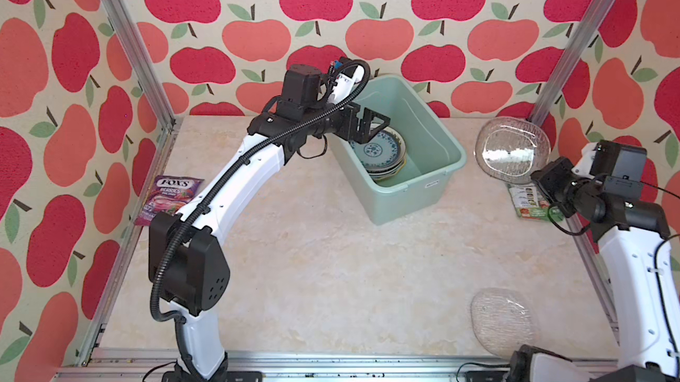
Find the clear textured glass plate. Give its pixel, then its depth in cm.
(484, 312), 85.4 cm
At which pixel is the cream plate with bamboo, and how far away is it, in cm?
(397, 170), 107.3 cm
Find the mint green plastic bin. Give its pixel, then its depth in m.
(434, 151), 0.987 m
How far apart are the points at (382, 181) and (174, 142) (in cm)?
65.2
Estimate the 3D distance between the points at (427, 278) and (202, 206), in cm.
60.8
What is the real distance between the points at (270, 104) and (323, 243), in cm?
44.2
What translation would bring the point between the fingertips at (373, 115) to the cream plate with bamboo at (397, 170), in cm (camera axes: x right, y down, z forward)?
9.6, 12.5, 27.3
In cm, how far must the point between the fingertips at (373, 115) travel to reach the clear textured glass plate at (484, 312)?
50.3
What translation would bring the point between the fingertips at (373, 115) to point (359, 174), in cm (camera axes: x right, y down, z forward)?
-2.3, 12.5, 6.8
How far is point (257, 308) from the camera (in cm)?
86.8
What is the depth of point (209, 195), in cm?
52.0
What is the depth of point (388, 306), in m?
0.867
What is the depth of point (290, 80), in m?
0.630
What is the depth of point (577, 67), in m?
1.071
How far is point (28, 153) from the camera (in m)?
0.696
